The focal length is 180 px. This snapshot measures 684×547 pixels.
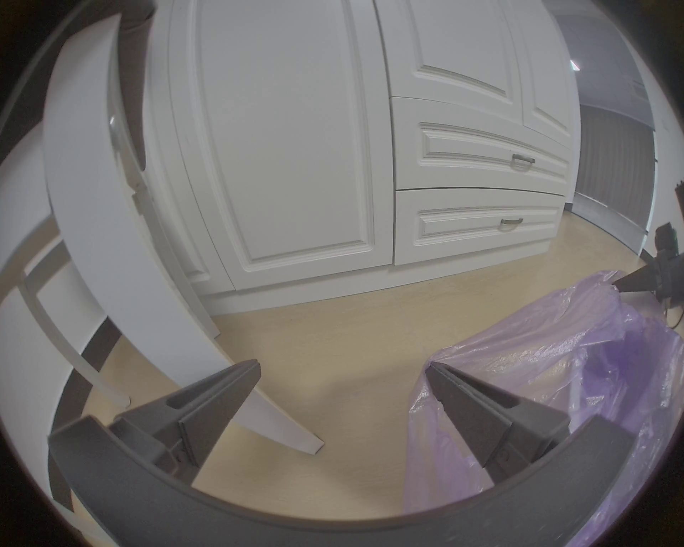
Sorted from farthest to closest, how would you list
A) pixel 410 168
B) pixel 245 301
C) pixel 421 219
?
pixel 245 301, pixel 421 219, pixel 410 168

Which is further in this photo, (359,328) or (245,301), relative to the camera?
(245,301)

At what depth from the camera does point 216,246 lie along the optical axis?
14.09 inches

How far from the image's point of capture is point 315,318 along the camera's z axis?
44.6 centimetres

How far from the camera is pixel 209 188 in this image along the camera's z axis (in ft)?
0.953

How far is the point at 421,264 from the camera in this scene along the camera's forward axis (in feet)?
1.552

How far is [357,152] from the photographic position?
0.300 m

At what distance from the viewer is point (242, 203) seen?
320mm

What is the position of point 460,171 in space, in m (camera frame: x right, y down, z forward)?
(0.264, -0.228, 0.333)

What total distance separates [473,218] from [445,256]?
0.407 feet

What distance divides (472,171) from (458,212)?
10.4 cm

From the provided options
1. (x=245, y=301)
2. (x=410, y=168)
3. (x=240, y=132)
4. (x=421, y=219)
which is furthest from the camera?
(x=245, y=301)

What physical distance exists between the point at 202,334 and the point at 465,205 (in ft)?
1.696

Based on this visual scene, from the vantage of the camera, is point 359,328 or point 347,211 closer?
point 347,211

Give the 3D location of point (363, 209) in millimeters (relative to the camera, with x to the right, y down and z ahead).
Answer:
(47, -131, 364)

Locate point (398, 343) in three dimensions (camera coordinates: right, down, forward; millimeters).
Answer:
(119, 144, 358)

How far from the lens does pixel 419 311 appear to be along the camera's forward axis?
0.422 meters

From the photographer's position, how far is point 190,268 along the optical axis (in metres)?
0.373

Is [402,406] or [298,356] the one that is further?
[298,356]

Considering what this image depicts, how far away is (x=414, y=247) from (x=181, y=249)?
553 mm

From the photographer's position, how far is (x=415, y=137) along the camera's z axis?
0.950 ft

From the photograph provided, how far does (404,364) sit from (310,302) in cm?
28.4

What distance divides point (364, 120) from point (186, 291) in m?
0.495
